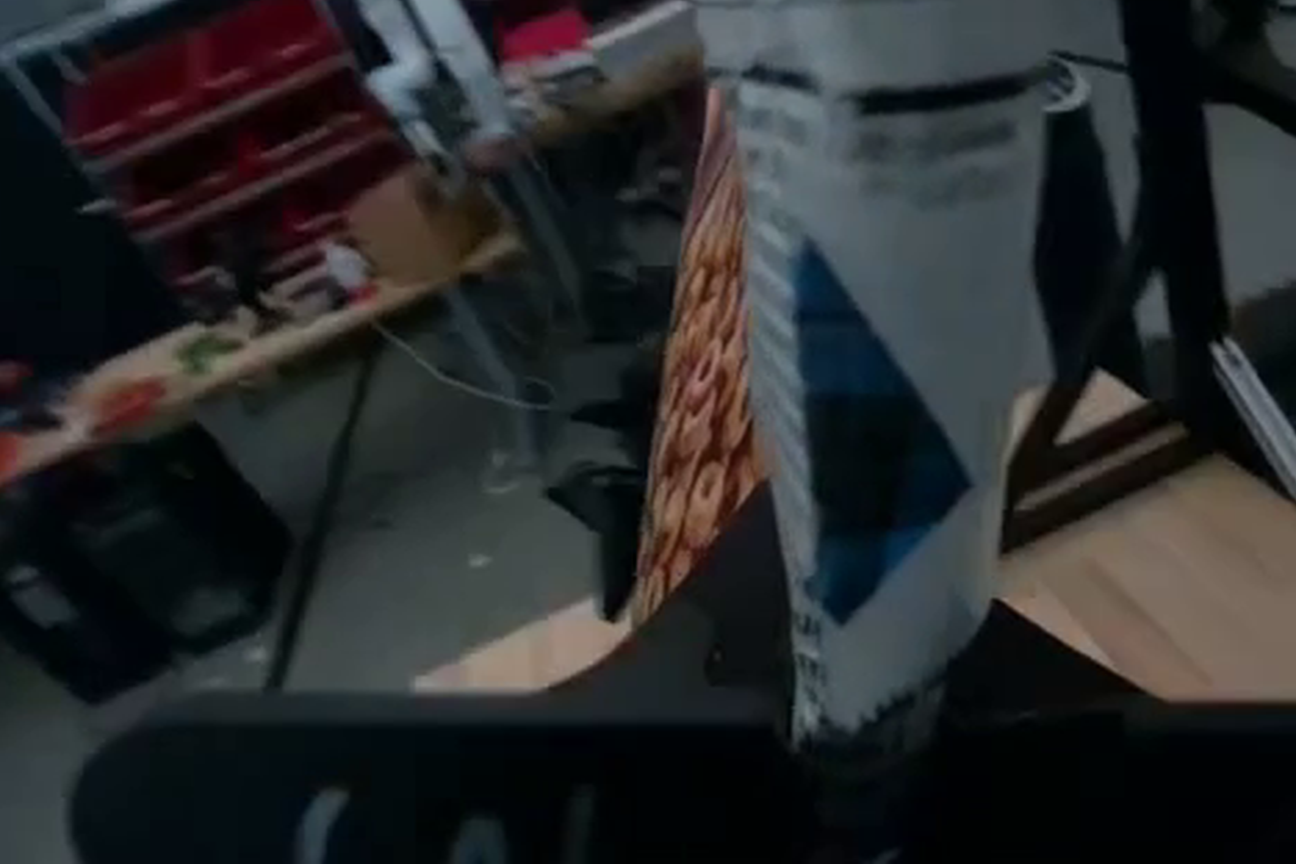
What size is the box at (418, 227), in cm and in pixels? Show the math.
Actual size ≈ 37.3 cm
Endpoints: (372, 261), (477, 185)
Size in pixels = √((477 − 372)² + (261 − 185)²) = 130 px
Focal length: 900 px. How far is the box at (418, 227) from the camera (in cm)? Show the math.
Distance = focal length × actual size ÷ size in pixels = 900 × 37.3 ÷ 130 = 258.2 cm
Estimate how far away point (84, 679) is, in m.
2.63
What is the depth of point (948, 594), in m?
0.06
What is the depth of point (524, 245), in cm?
267.0
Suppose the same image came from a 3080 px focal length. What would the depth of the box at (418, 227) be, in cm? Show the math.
Distance = focal length × actual size ÷ size in pixels = 3080 × 37.3 ÷ 130 = 883.7 cm
